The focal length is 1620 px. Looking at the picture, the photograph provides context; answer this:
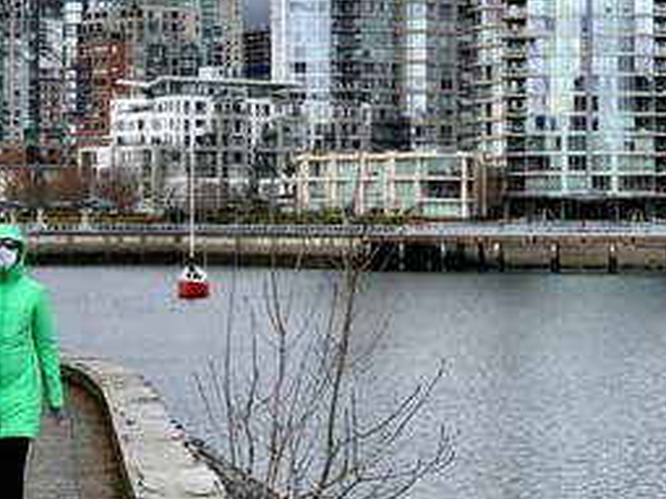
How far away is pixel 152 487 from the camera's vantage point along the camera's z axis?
9641mm

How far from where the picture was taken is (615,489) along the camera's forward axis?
90.6ft

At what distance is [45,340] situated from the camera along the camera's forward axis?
8486 millimetres

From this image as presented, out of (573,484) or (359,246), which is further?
(573,484)

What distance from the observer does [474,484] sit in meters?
27.0

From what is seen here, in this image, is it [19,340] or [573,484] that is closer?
[19,340]

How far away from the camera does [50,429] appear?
536 inches

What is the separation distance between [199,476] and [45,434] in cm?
371

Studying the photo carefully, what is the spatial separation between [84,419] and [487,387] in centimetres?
2818

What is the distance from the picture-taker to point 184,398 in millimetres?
36342

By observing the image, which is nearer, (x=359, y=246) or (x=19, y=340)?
(x=19, y=340)

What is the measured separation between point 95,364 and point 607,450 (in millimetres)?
16548

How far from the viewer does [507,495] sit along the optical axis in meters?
26.3

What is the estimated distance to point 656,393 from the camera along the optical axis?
139 ft

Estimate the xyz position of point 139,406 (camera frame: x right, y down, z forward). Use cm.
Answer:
(-165, 134, 1385)

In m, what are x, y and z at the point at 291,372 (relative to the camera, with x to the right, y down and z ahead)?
(-1.02, 2.94, 39.28)

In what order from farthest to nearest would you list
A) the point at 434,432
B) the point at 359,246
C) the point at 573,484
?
the point at 434,432 → the point at 573,484 → the point at 359,246

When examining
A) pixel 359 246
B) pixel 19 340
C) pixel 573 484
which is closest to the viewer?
pixel 19 340

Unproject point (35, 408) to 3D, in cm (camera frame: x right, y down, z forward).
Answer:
(-155, 83, 840)

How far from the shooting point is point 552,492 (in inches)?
1056

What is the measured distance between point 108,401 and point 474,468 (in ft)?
49.8

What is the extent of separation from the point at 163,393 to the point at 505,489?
497 inches

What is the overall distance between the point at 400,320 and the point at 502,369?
2036cm
